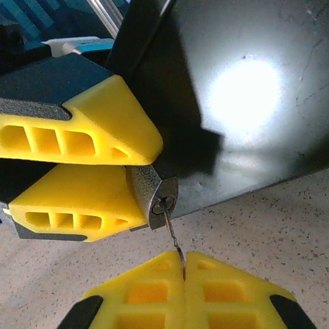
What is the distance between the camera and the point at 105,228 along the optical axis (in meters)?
0.127

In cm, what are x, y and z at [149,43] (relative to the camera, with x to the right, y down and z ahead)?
(-0.6, -4.8, 10.7)

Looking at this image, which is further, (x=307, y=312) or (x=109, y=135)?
(x=307, y=312)

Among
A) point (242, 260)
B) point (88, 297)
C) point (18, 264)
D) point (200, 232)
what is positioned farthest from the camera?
point (18, 264)

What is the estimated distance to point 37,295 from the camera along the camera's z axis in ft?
1.141

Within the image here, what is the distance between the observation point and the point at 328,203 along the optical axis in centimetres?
21.2

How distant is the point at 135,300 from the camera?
0.240 feet

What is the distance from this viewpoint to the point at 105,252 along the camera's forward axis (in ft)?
1.080

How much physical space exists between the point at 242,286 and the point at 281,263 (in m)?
0.160

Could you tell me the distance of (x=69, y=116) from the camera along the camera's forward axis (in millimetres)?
94

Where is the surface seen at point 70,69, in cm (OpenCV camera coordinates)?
(-3.9, -4.0, 11.5)

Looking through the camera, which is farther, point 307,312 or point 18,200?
point 307,312

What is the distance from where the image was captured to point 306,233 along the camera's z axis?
206 millimetres

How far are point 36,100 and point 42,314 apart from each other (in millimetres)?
314

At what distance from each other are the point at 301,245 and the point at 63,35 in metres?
0.720

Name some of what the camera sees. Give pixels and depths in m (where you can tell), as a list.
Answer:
- thin silvery key (172,233)
- small grey padlock (157,195): 0.105 m

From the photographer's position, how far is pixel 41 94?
0.096 m

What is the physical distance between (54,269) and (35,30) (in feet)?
1.854
